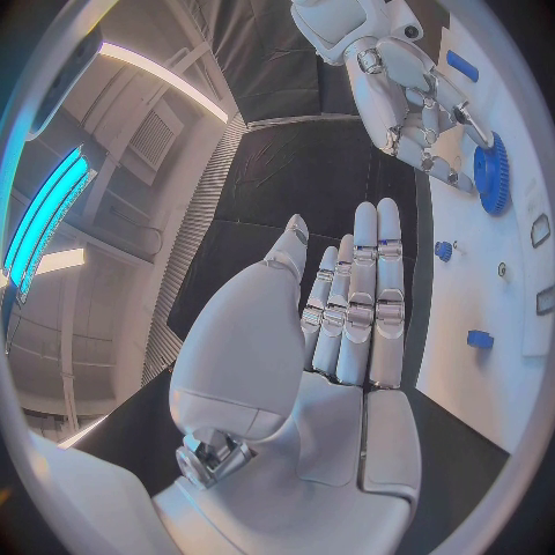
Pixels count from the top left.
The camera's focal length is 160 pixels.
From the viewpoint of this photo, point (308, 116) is 96.5 cm away.
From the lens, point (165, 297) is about 118.4 cm away.
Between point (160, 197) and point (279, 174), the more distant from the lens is point (160, 197).
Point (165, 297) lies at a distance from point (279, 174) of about 125.4 cm.
